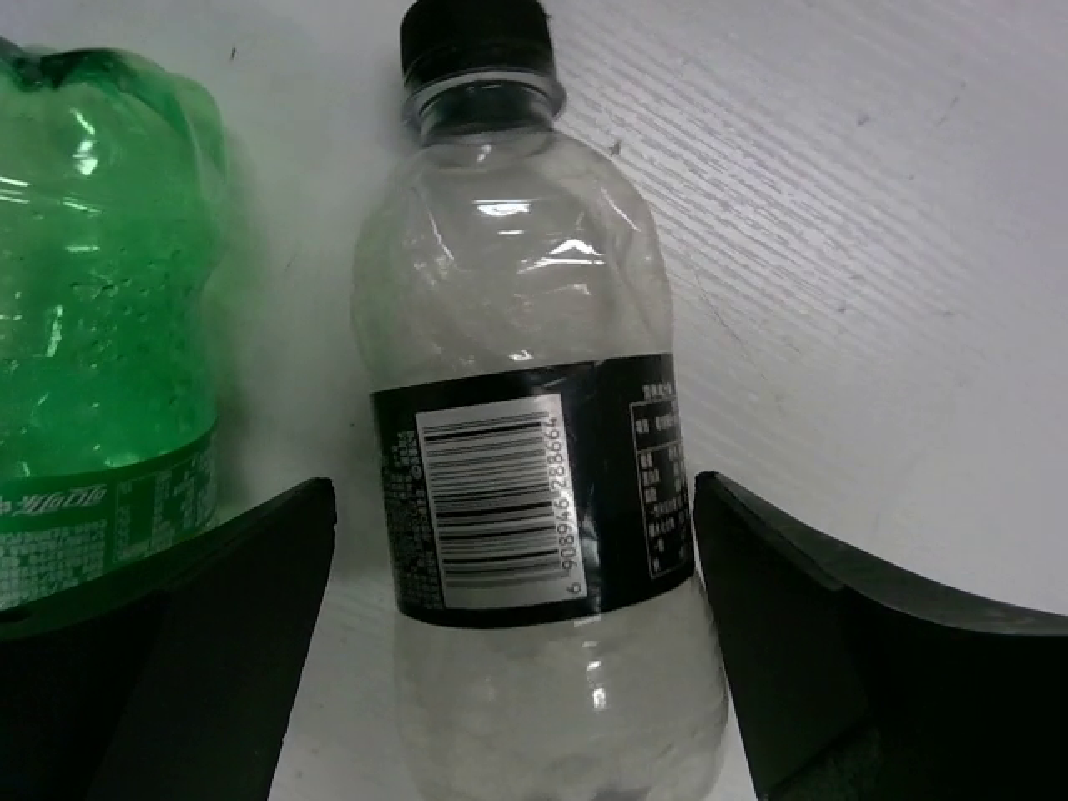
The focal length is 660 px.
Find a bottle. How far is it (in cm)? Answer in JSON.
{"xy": [561, 671], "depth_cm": 11.1}
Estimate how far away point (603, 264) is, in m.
0.120
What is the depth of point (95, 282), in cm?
11.0
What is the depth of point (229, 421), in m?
0.161
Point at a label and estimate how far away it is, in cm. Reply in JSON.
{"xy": [536, 483], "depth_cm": 10.9}
